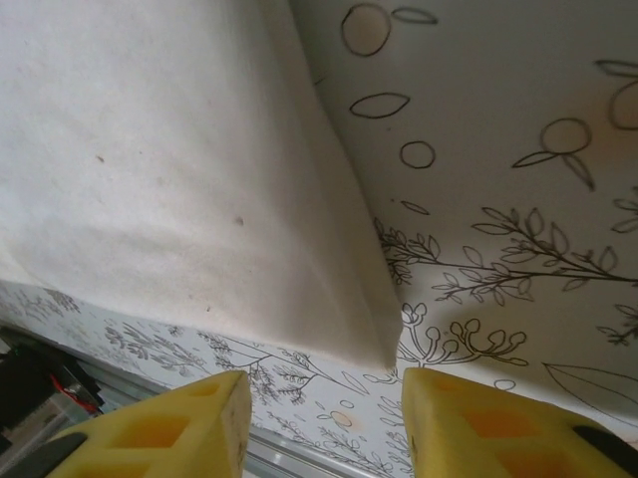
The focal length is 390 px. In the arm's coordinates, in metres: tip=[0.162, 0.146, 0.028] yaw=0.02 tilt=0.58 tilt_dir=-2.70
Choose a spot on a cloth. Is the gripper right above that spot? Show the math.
Cloth: pixel (180, 189)
Going straight down, the gripper lands at: (365, 325)
Gap right in the image ~ -0.045 m
Gap up in the image ~ 0.038 m
Image right, in the arm's axes = (cos(yaw), sin(yaw)) = (cos(0.02), sin(0.02)) = (1.000, 0.020)
Image up, in the arm's axes = (-sin(yaw), cos(yaw)) = (-0.020, 1.000)
Move = gap right * image right + gap up * image up = -0.045 * (1.000, 0.020) + 0.038 * (-0.020, 1.000) = (-0.046, 0.037) m
Target = tip + move = (0.162, 0.146) + (-0.046, 0.037) = (0.116, 0.183) m
Length of the move = sqrt((-0.046)**2 + 0.037**2) = 0.059 m
Lined up (within 0.02 m)? 0.059 >= 0.02, so no
